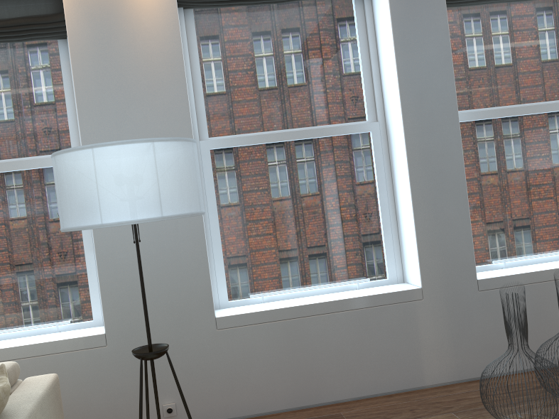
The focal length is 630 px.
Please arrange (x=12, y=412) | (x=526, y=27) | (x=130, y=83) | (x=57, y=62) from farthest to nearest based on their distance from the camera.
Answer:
1. (x=526, y=27)
2. (x=57, y=62)
3. (x=130, y=83)
4. (x=12, y=412)

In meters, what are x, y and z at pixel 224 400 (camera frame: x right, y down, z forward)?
(-0.36, 1.23, 4.04)

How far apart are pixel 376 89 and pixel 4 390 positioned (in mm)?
3108

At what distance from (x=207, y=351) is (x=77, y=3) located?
7.67 ft

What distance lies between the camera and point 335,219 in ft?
14.8

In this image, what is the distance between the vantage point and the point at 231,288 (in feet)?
14.4

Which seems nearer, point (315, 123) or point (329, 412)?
point (329, 412)

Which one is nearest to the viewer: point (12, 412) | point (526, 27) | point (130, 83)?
point (12, 412)

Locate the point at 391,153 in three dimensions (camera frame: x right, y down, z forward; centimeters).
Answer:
(79, -40, 452)

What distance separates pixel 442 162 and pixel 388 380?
150 centimetres

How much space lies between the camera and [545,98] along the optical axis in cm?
480

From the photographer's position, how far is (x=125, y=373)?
394 cm

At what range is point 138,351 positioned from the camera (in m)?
3.11

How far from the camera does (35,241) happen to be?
13.7 feet

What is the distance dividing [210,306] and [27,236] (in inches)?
52.2

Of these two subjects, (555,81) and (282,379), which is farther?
(555,81)

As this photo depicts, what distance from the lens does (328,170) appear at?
449 centimetres

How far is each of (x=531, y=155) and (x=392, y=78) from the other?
4.20ft

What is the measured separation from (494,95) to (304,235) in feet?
5.81

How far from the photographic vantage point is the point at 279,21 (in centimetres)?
447

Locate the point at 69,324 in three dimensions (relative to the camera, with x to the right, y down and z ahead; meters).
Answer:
(-1.41, 0.78, 4.20)

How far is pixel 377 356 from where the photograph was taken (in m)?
4.21
